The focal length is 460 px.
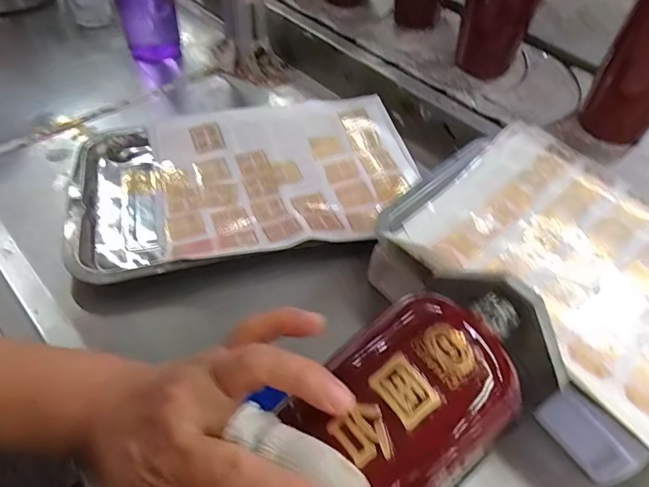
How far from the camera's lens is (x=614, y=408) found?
0.289 m

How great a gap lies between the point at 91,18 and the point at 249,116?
32.8 cm

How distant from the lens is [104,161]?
0.481 metres

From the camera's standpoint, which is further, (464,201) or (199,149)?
(199,149)

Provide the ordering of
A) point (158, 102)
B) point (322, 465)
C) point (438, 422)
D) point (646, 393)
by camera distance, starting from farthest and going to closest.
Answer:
1. point (158, 102)
2. point (646, 393)
3. point (438, 422)
4. point (322, 465)

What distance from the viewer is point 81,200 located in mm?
436

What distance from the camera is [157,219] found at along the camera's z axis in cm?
44.0

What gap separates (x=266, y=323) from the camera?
230mm

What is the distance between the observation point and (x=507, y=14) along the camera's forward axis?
526 mm

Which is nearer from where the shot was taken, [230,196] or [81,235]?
[81,235]

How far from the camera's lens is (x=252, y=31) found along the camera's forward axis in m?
0.577

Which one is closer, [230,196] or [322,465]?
[322,465]

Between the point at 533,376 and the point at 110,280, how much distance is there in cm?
32.0

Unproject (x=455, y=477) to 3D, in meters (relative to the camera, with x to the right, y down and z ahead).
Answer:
(0.064, 0.115, 0.225)

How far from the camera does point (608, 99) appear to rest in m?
0.498

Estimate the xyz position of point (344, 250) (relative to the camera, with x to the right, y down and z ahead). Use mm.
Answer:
(18, 6, 412)

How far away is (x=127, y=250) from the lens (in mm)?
419

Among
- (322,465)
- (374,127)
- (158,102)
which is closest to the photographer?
(322,465)

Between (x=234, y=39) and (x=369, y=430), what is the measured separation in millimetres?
550

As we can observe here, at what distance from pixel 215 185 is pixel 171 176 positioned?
47 mm

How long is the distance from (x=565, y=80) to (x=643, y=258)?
0.999ft

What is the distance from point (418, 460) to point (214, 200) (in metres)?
0.327

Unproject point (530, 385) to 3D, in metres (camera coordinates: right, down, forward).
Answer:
(0.121, 0.083, 0.269)
